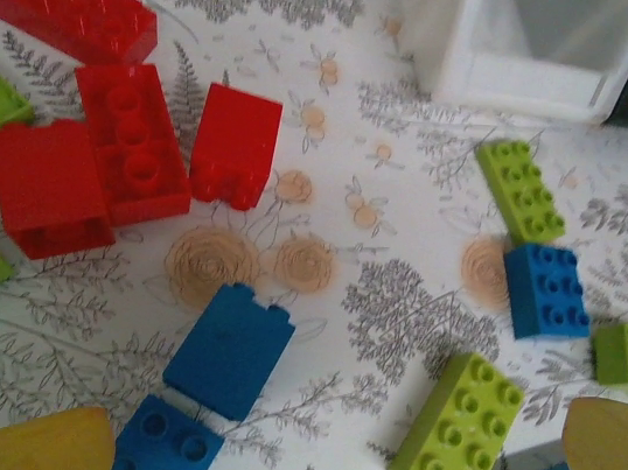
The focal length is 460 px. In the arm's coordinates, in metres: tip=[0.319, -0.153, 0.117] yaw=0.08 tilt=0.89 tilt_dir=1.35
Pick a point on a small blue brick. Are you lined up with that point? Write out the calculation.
Small blue brick: at (167, 451)
Where the gripper would land if it went straight down: (251, 436)
Error right in the picture ~ -0.031 m
Error up in the picture ~ -0.005 m
Picture right, in the arm's axes = (cos(yaw), sin(yaw)) = (cos(0.08), sin(0.08)) = (0.997, 0.080)
Picture up, in the arm's axes = (-sin(yaw), cos(yaw)) = (-0.080, 0.997)
Move = error right * picture right + error up * picture up = -0.031 * (0.997, 0.080) + (-0.005) * (-0.080, 0.997) = (-0.031, -0.007) m
Goal = tip + move = (0.319, -0.153) + (-0.031, -0.007) = (0.288, -0.160) m
Length of the move = sqrt((-0.031)**2 + (-0.007)**2) = 0.032 m
Lined up (within 0.02 m)? 0.032 >= 0.02, so no
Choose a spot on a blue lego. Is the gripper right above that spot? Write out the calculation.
Blue lego: at (222, 366)
Where the gripper would land if it went straight down: (251, 436)
Error right in the picture ~ -0.016 m
Error up in the picture ~ 0.022 m
Picture right, in the arm's axes = (cos(yaw), sin(yaw)) = (cos(0.08), sin(0.08)) = (0.997, 0.080)
Picture up, in the arm's axes = (-sin(yaw), cos(yaw)) = (-0.080, 0.997)
Move = error right * picture right + error up * picture up = -0.016 * (0.997, 0.080) + 0.022 * (-0.080, 0.997) = (-0.018, 0.021) m
Goal = tip + move = (0.319, -0.153) + (-0.018, 0.021) = (0.301, -0.132) m
Length of the move = sqrt((-0.018)**2 + 0.021**2) = 0.028 m
Lined up (within 0.02 m)? 0.028 >= 0.02, so no
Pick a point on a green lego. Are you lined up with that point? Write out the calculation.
Green lego: at (447, 454)
Where the gripper would land if it went straight down: (251, 436)
Error right in the picture ~ 0.078 m
Error up in the picture ~ -0.007 m
Picture right, in the arm's axes = (cos(yaw), sin(yaw)) = (cos(0.08), sin(0.08)) = (0.997, 0.080)
Picture up, in the arm's axes = (-sin(yaw), cos(yaw)) = (-0.080, 0.997)
Move = error right * picture right + error up * picture up = 0.078 * (0.997, 0.080) + (-0.007) * (-0.080, 0.997) = (0.078, -0.001) m
Goal = tip + move = (0.319, -0.153) + (0.078, -0.001) = (0.397, -0.154) m
Length of the move = sqrt(0.078**2 + (-0.001)**2) = 0.078 m
Lined up (within 0.02 m)? 0.078 >= 0.02, so no
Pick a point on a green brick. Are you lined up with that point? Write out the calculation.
Green brick: at (523, 197)
Where the gripper would land if it went straight down: (251, 436)
Error right in the picture ~ 0.144 m
Error up in the picture ~ 0.125 m
Picture right, in the arm's axes = (cos(yaw), sin(yaw)) = (cos(0.08), sin(0.08)) = (0.997, 0.080)
Picture up, in the arm's axes = (-sin(yaw), cos(yaw)) = (-0.080, 0.997)
Move = error right * picture right + error up * picture up = 0.144 * (0.997, 0.080) + 0.125 * (-0.080, 0.997) = (0.134, 0.136) m
Goal = tip + move = (0.319, -0.153) + (0.134, 0.136) = (0.453, -0.017) m
Length of the move = sqrt(0.134**2 + 0.136**2) = 0.191 m
Lined up (within 0.02 m)? 0.191 >= 0.02, so no
